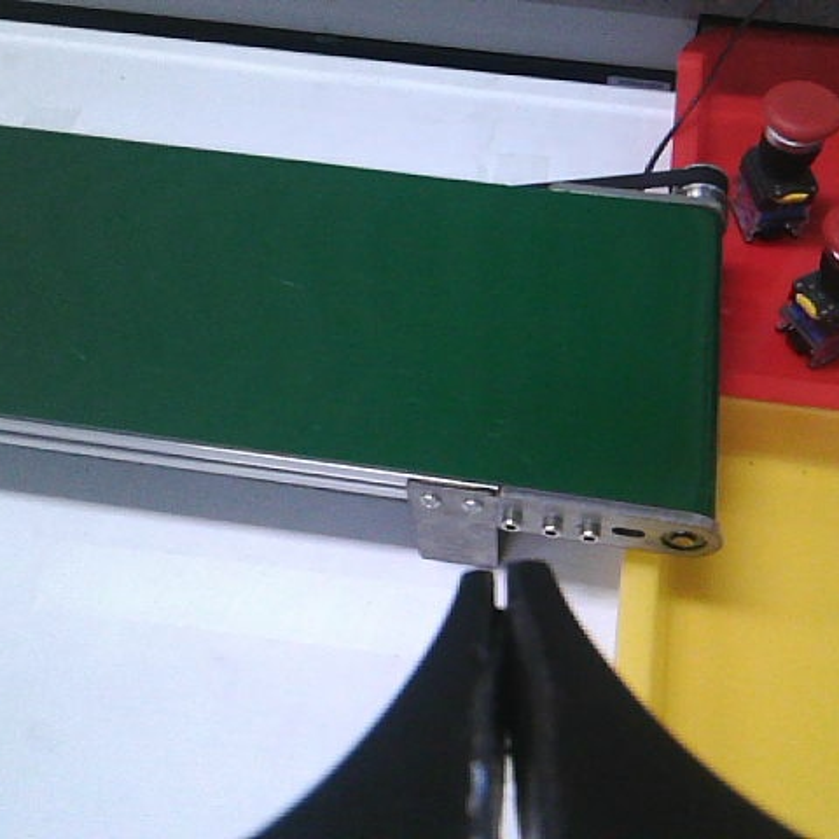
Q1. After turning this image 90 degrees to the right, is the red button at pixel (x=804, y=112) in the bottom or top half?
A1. Bottom

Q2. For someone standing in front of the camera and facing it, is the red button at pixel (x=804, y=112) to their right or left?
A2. Left

